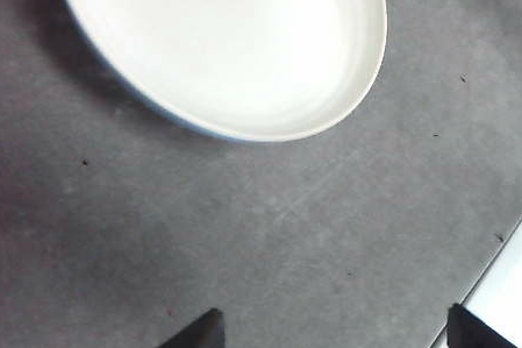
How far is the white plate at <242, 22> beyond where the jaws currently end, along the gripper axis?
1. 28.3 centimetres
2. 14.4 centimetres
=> 1
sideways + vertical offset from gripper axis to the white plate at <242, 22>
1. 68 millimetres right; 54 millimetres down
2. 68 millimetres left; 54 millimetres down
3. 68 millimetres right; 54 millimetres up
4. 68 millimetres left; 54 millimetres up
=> 4
